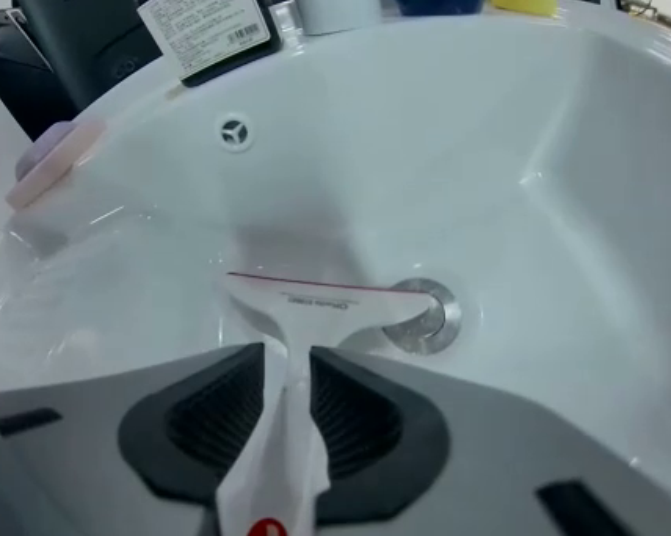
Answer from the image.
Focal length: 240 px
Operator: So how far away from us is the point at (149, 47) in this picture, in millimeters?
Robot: Around 235 millimeters.
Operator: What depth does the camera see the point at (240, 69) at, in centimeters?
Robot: Around 9.7 centimeters.
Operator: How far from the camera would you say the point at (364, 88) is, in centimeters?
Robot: Around 11.5 centimeters.
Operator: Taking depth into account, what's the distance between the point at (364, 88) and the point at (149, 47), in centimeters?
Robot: Around 47.3 centimeters.
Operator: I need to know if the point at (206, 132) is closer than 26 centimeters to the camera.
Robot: Yes.
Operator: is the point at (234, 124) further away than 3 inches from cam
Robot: Yes.
